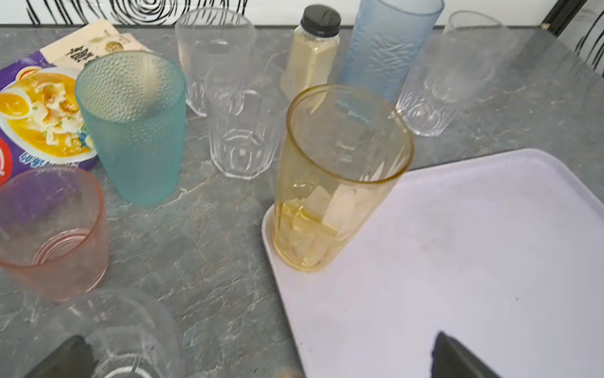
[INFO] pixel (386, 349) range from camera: 31 centimetres
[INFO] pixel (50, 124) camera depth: 34 centimetres
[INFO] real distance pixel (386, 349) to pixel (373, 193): 15 centimetres
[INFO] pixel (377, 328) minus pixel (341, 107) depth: 6 centimetres
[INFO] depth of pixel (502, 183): 45 centimetres
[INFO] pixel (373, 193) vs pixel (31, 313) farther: pixel (31, 313)
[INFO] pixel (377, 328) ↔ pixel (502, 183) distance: 24 centimetres
